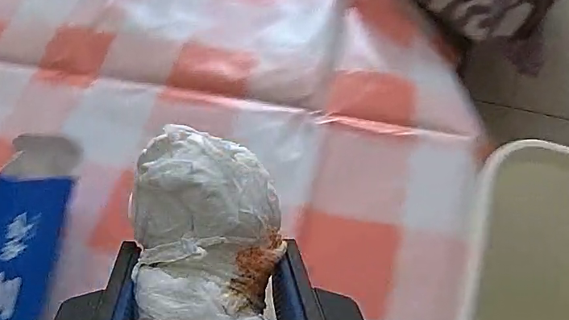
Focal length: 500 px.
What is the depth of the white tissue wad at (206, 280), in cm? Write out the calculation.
Actual span ~ 2.9 cm
Edge pixels: (134, 282), (269, 279)
Span in pixels = sqrt((269 - 134)**2 + (282 - 279)**2) = 135 px
Distance from the camera = focal length * actual span / span in pixels = 500 * 2.9 / 135 = 10.7 cm
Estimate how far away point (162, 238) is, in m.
0.107
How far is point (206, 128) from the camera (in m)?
0.317
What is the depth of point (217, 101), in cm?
33.0
